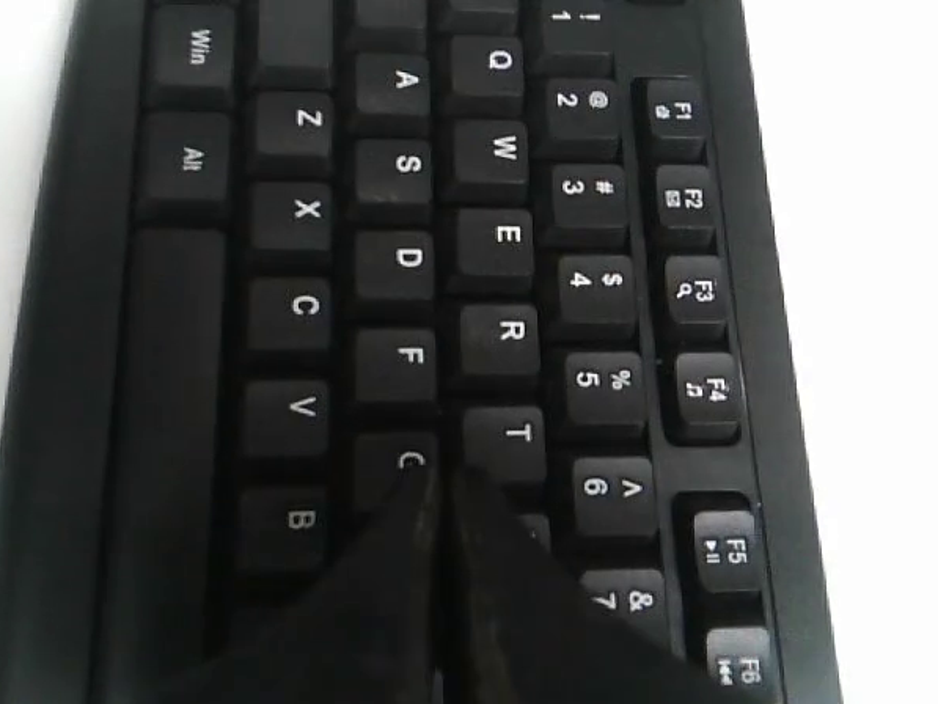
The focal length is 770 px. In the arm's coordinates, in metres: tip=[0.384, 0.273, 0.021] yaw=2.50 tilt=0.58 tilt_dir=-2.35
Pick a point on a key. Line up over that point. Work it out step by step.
Key: at (186, 145)
Where the gripper would land: (435, 559)
Gap right in the image ≈ -0.048 m
Gap up in the image ≈ 0.075 m
Image right, in the arm's axes = (cos(yaw), sin(yaw)) = (cos(2.50), sin(2.50)) = (-0.801, 0.598)
Image up, in the arm's axes = (-sin(yaw), cos(yaw)) = (-0.598, -0.801)
Move = gap right · image right + gap up · image up = -0.048 · (-0.801, 0.598) + 0.075 · (-0.598, -0.801) = (-0.006, -0.089) m
Goal = tip + move = (0.384, 0.273) + (-0.006, -0.089) = (0.378, 0.184) m
Length of the move = √((-0.006)² + (-0.089)²) = 0.089 m
Lined up already (within 0.02 m)? 0.089 ≥ 0.02, so no
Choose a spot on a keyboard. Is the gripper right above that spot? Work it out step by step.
Keyboard: at (357, 242)
Where the gripper would land: (435, 559)
Gap right in the image ≈ -0.015 m
Gap up in the image ≈ 0.057 m
Image right, in the arm's axes = (cos(yaw), sin(yaw)) = (cos(2.50), sin(2.50)) = (-0.801, 0.598)
Image up, in the arm's axes = (-sin(yaw), cos(yaw)) = (-0.598, -0.801)
Move = gap right · image right + gap up · image up = -0.015 · (-0.801, 0.598) + 0.057 · (-0.598, -0.801) = (-0.022, -0.055) m
Goal = tip + move = (0.384, 0.273) + (-0.022, -0.055) = (0.362, 0.218) m
Length of the move = √((-0.022)² + (-0.055)²) = 0.059 m
Lined up (within 0.02 m)? 0.059 ≥ 0.02, so no
